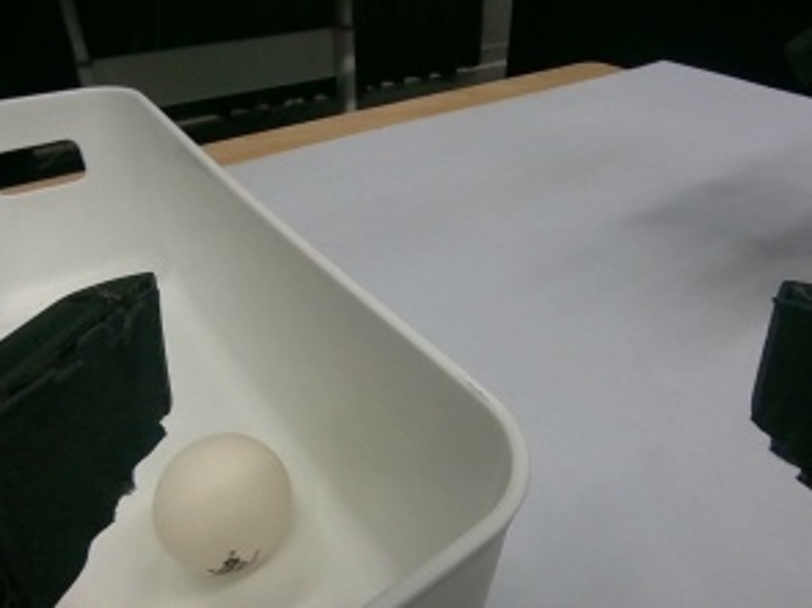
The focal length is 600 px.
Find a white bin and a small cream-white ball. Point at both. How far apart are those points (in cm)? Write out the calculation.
White bin: at (301, 370), depth ≈ 19.0 cm
Small cream-white ball: at (224, 485), depth ≈ 17.1 cm
Gap across the image ≈ 3.6 cm
Depth gap = 19.0 - 17.1 = 1.9 cm
Distance = √(gap across the image² + depth gap²) = √(3.6² + 1.9²) = 4.1 cm
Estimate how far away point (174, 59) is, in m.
1.69
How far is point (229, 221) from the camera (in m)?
0.20
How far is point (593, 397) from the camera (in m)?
0.25
